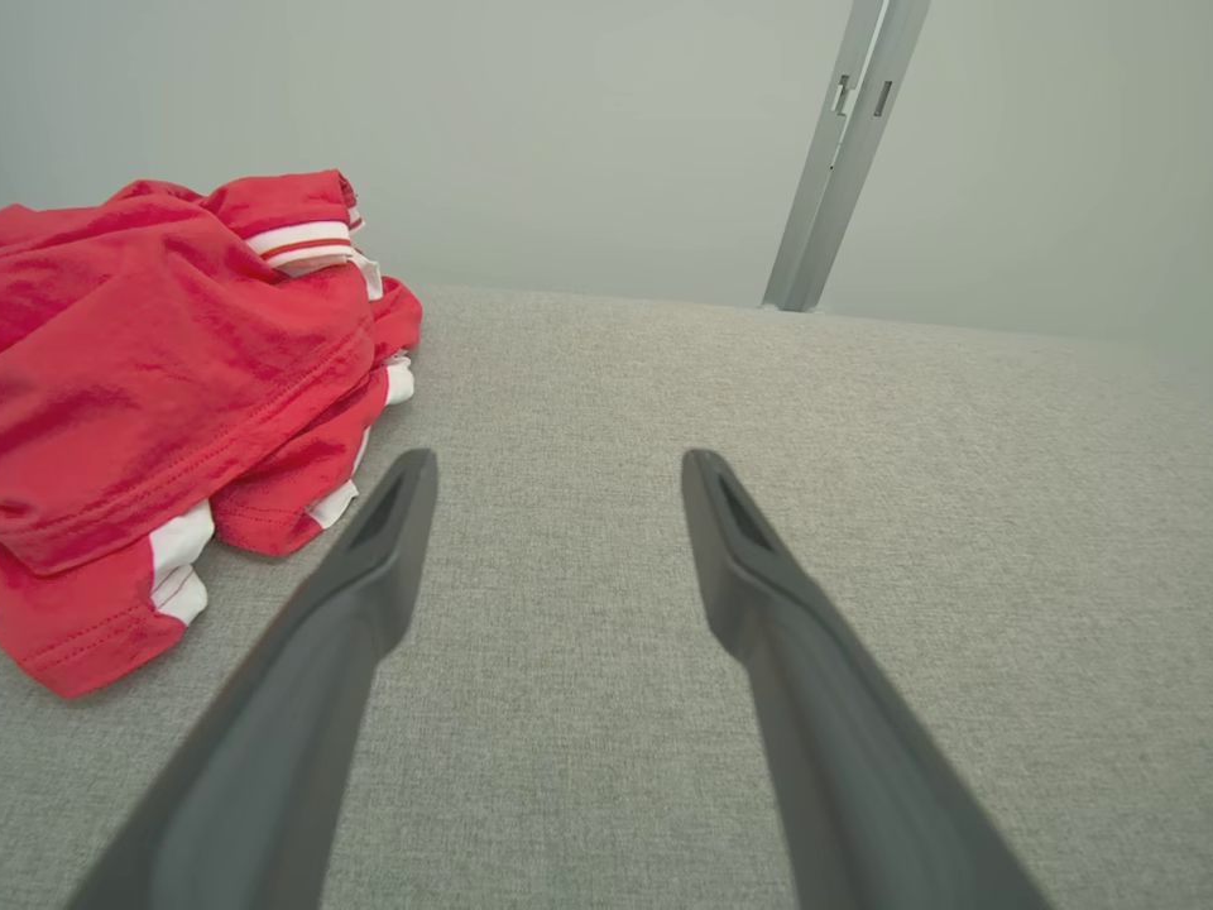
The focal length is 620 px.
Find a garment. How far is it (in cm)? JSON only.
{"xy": [129, 391], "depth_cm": 21.2}
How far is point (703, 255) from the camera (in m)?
0.75
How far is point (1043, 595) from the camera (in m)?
0.25
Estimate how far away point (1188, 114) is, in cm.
63.4
